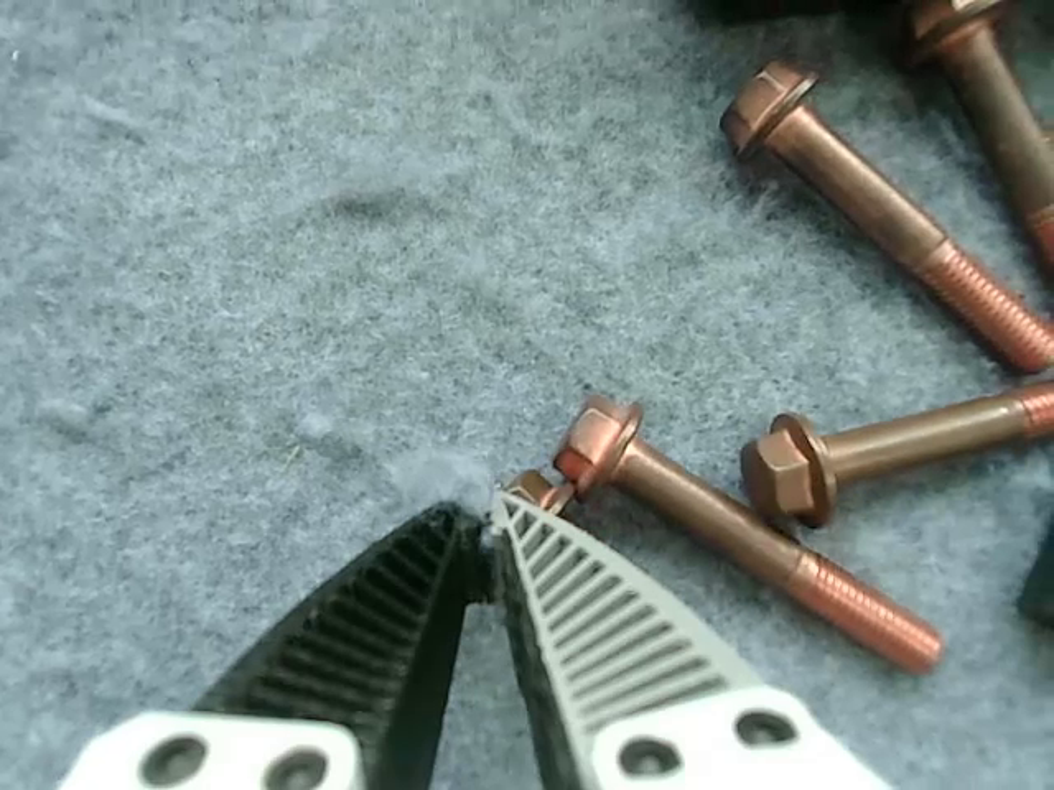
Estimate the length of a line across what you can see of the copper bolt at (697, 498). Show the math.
True size ≈ 6.3 cm
Opposite edges: (570, 431), (883, 596)
Apparent size = sqrt((883 - 570)^2 + (596 - 431)^2) = 354 px
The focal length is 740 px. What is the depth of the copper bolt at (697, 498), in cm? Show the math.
Distance from the camera = focal length * true size / apparent size = 740 * 6.3 / 354 = 13.2 cm
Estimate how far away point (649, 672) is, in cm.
8.5
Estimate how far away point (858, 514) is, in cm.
13.8
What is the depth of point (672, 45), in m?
0.15
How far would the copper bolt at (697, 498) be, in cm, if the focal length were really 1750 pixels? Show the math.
Distance from the camera = focal length * true size / apparent size = 1750 * 6.3 / 354 = 31.1 cm
